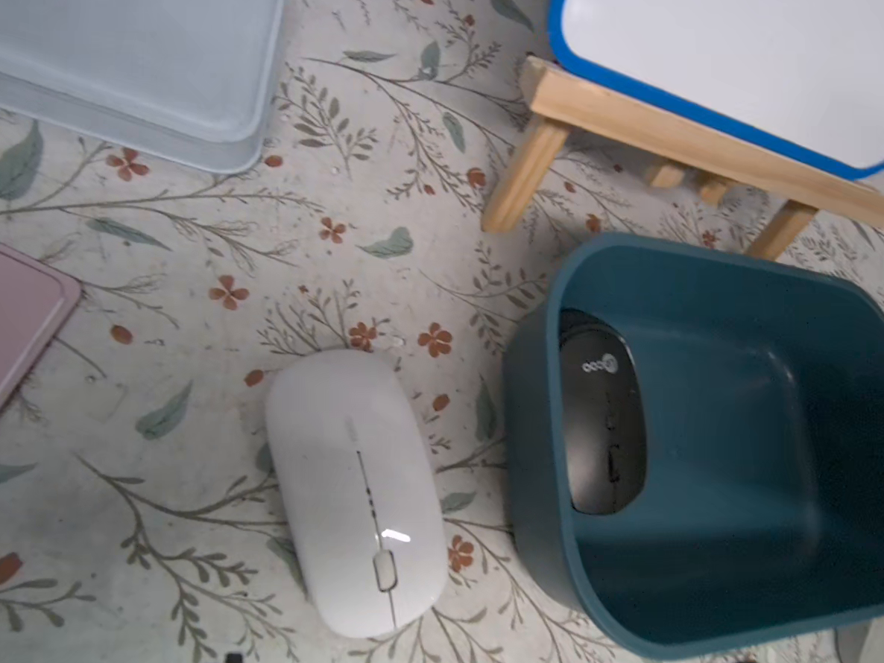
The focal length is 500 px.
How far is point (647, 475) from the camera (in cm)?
27.9
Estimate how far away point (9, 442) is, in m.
0.17
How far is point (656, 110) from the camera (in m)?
0.20
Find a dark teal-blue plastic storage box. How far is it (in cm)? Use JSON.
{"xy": [778, 531], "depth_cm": 30.8}
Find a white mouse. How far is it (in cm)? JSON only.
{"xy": [346, 435], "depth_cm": 19.0}
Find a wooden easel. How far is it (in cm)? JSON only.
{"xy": [569, 103], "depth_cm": 19.7}
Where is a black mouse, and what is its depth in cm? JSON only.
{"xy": [604, 426], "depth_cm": 23.9}
